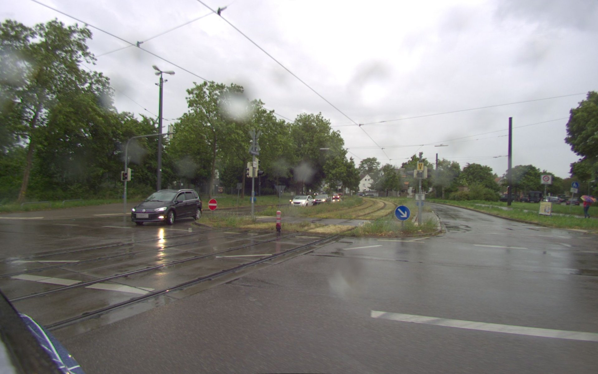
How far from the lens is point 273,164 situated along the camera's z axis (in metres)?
52.5

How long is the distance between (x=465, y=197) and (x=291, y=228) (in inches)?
2272

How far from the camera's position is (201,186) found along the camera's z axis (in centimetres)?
4895

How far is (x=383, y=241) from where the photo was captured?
39.8 ft

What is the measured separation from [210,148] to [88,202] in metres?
12.8

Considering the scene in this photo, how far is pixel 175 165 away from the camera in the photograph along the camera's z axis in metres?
38.5

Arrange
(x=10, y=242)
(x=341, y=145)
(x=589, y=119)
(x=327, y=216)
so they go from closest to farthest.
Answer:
(x=10, y=242)
(x=327, y=216)
(x=589, y=119)
(x=341, y=145)

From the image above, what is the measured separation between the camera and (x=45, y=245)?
889cm

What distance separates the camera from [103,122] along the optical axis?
25.2 m

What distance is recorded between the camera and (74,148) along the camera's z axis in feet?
97.2

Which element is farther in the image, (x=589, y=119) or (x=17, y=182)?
(x=17, y=182)

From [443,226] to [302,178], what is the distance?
4703cm

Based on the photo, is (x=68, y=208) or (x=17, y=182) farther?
(x=17, y=182)

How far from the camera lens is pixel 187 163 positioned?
4763cm

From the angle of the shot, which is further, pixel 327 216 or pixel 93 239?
pixel 327 216

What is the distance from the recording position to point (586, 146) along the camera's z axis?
1135 inches

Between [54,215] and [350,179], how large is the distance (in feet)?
104

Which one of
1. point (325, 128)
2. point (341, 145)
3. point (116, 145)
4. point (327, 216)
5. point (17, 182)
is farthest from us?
point (341, 145)

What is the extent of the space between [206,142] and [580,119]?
121 feet

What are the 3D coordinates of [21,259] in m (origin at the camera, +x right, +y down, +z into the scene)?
(-6.18, 1.62, 7.02)

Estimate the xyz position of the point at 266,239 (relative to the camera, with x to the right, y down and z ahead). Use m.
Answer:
(-1.07, 2.02, 12.05)

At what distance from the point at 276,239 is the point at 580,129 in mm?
34154

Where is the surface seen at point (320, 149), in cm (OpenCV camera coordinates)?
(461, -627, 5558)
